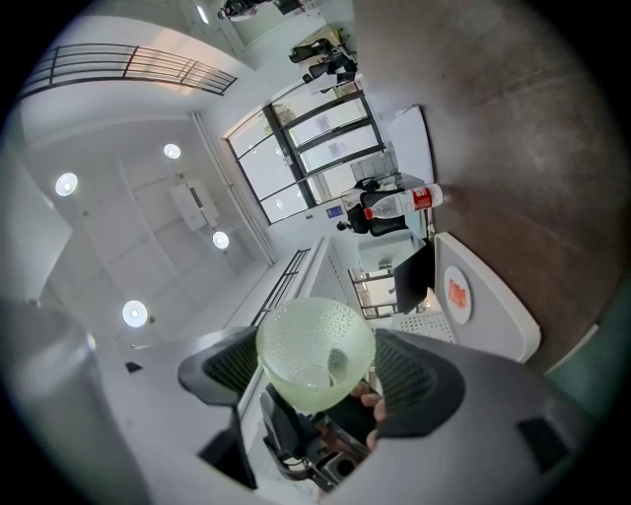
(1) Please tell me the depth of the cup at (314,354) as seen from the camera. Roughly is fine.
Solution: Somewhere near 0.1 m.
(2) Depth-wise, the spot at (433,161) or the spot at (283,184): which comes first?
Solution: I'd say the spot at (433,161).
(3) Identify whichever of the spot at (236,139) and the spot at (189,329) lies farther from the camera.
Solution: That's the spot at (236,139).
